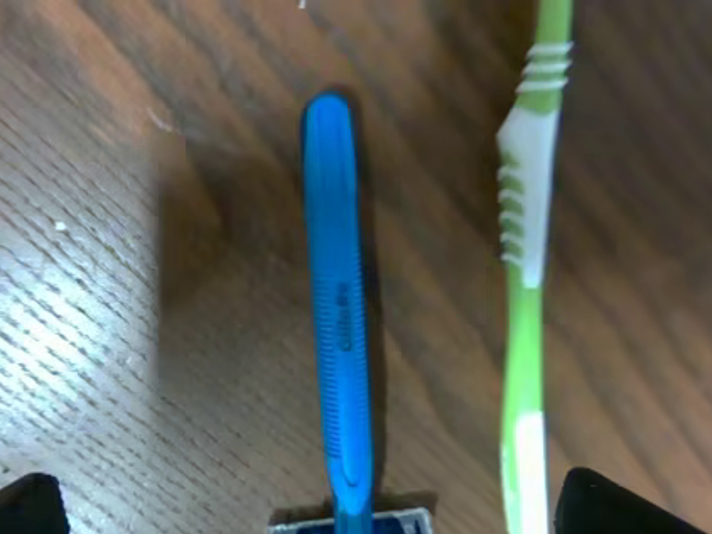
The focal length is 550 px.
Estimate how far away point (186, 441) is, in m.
0.136
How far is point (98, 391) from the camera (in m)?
0.131
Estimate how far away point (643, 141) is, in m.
0.127
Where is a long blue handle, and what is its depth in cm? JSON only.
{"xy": [329, 119], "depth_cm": 11.1}
